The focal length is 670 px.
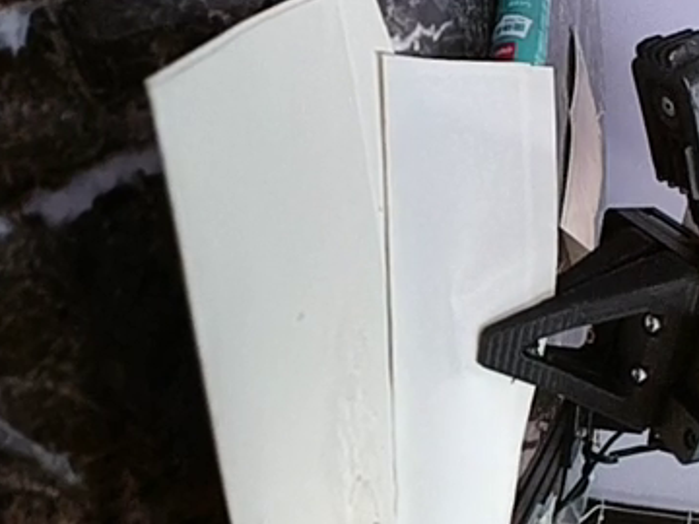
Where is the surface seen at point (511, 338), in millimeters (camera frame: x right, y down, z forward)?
(57, 27, 229)

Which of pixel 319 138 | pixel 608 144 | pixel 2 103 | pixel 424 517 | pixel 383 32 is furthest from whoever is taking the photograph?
pixel 608 144

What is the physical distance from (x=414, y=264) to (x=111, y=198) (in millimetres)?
111

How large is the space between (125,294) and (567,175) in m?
0.403

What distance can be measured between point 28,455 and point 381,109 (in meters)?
0.120

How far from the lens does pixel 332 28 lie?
142 millimetres

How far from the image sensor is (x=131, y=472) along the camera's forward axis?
0.098m

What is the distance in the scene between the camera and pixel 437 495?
0.227 metres

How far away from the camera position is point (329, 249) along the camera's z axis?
5.69 inches

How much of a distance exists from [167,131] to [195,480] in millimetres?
61

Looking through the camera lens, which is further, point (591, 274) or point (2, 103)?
point (591, 274)

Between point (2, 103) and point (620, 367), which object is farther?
point (620, 367)

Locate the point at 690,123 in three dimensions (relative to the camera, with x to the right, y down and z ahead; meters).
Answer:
(0.114, -0.043, 0.199)

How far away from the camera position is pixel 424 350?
199mm

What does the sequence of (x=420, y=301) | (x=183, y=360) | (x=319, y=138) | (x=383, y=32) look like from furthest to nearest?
1. (x=420, y=301)
2. (x=383, y=32)
3. (x=319, y=138)
4. (x=183, y=360)

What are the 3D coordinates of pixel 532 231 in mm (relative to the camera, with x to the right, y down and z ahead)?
(65, -10, 231)

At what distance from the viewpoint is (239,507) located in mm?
114

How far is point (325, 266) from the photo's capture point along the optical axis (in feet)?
0.468

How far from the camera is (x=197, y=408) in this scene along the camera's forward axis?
11.2 centimetres

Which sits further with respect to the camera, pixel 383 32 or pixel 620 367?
pixel 620 367

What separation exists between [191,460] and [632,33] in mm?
791

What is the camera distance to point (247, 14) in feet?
0.382

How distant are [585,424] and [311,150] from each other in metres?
0.518
